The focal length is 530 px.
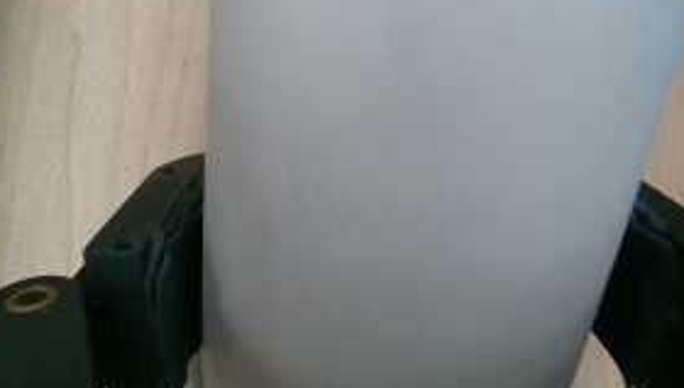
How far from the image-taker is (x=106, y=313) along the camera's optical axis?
6.9 cm

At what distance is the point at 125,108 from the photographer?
15.9 centimetres

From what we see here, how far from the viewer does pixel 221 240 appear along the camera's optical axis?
7.3 centimetres

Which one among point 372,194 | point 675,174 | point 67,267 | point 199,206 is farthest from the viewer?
point 675,174

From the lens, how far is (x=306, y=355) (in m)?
0.068

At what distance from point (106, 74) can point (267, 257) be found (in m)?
0.122

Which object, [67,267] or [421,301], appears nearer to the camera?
[421,301]

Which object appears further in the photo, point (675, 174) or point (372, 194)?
point (675, 174)

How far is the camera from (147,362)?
0.072 m

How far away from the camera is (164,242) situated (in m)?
0.075

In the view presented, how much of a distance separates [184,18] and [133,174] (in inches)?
2.11

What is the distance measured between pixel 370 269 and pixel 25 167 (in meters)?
0.132

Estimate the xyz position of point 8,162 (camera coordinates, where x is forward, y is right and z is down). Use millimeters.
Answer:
(150, -96, -9)

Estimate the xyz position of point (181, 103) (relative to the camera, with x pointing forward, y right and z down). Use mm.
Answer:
(163, -50, -28)

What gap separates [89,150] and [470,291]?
0.435 ft

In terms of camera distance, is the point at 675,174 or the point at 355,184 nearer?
the point at 355,184

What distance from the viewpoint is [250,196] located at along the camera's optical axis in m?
0.066

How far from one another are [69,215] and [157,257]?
0.310 ft

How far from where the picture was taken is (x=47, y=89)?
156mm

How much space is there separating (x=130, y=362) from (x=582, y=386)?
0.149 meters

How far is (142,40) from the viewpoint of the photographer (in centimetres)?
16.5

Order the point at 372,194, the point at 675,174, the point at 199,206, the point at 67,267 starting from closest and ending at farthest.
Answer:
the point at 372,194
the point at 199,206
the point at 67,267
the point at 675,174

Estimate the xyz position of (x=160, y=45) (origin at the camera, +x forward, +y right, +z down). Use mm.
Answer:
(165, -58, -47)
